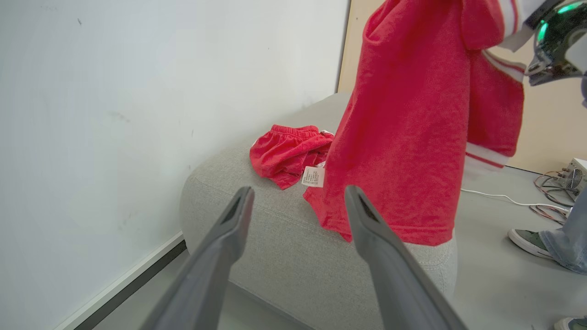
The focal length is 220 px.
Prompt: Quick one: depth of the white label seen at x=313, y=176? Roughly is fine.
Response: Roughly 311 mm.

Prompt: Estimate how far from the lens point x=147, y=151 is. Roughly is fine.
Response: That's 505 mm.

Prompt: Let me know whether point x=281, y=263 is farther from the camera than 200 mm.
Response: Yes

